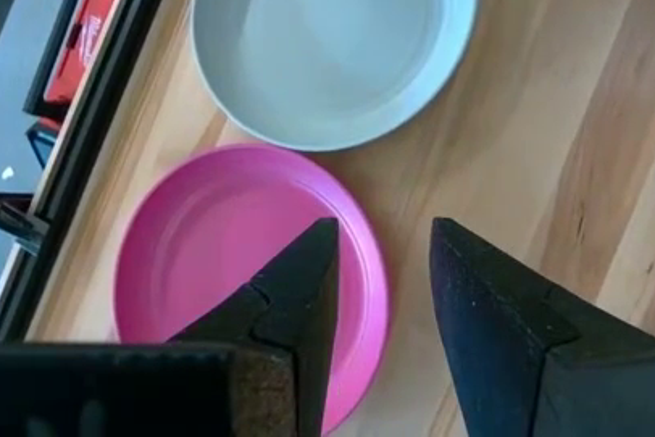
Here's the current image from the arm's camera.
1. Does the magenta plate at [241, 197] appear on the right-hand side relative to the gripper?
No.
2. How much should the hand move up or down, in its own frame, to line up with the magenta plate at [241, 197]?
0.100 metres down.
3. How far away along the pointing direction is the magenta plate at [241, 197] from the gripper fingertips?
0.235 metres.
